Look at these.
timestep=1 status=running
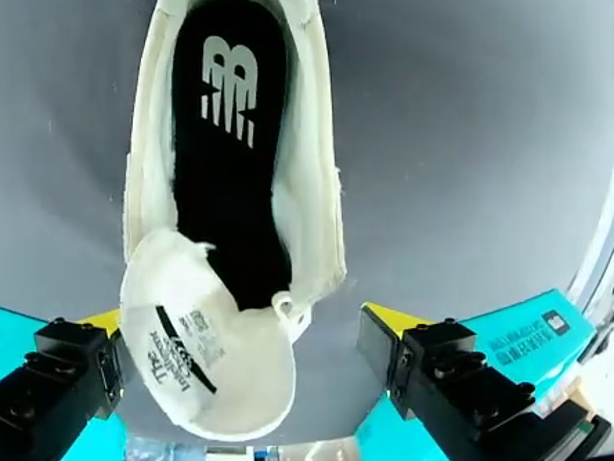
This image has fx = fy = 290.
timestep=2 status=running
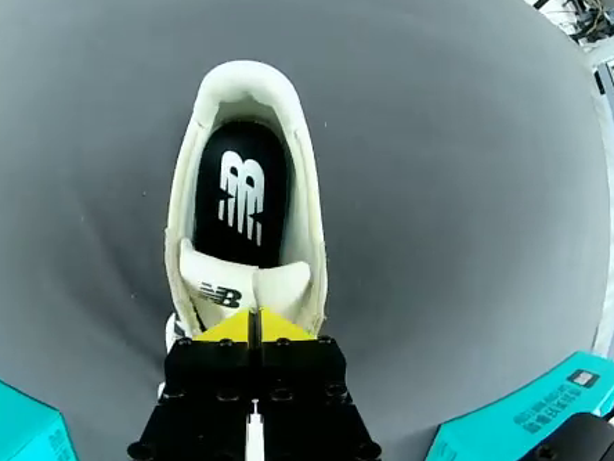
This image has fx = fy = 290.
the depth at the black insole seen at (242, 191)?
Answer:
About 182 millimetres.
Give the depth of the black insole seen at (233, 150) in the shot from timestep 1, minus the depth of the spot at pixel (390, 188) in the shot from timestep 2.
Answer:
-93 millimetres.
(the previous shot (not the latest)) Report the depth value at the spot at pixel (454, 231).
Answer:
About 259 millimetres.
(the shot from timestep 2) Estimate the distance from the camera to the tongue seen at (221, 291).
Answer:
About 122 millimetres.
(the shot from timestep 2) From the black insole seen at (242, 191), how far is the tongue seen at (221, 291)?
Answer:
About 79 millimetres.
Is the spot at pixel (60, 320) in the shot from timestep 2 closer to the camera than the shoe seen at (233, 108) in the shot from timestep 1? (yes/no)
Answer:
No.
